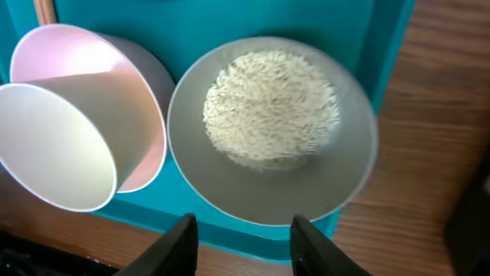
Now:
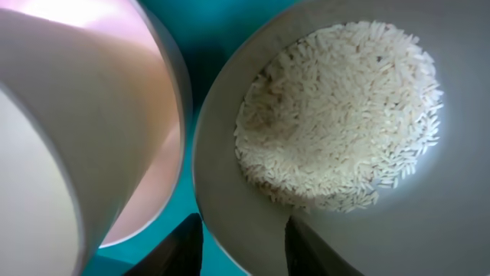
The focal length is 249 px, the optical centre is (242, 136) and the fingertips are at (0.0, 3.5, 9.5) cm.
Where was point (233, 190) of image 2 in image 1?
[207, 155]
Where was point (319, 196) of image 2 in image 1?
[265, 160]
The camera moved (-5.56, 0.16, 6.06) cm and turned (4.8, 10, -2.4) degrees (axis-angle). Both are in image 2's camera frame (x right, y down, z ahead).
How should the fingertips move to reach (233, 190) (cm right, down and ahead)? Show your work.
Same point in image 1: (207, 155)
Lens distortion: small
Corrected for the turn = (207, 155) rotated by (-4.8, -10, 2.4) degrees = (159, 175)
Shift in x = 159 - 233 = -74 px
Pixels from centre = 159 - 242 = -83 px
Depth = (focal length * move right - pixels from centre * move ahead) / shift = (249 * (-5.56) - (-83) * 6.06) / (-74) = (-1384.44 - (-502.98)) / (-74) = -881.46 / (-74) = 11.9 cm
Right of the camera = (x - centre x) * depth / focal length = (233 - 242) * 11.9 / 249 = -0.4 cm
Down from the camera = (y - centre y) * depth / focal length = (190 - 136) * 11.9 / 249 = 2.6 cm
From the fingertips = (right, down, depth) - fingertips = (-0.4, 2.6, 11.9) - (0.0, 3.5, 9.5) = (-0.4, -0.9, 2.4) cm
Between the fingers? no
